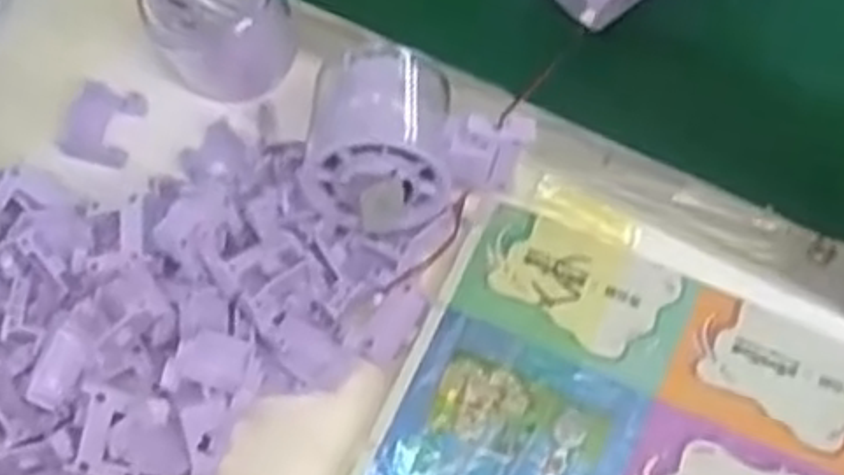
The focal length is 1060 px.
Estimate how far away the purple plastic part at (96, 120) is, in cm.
47.2
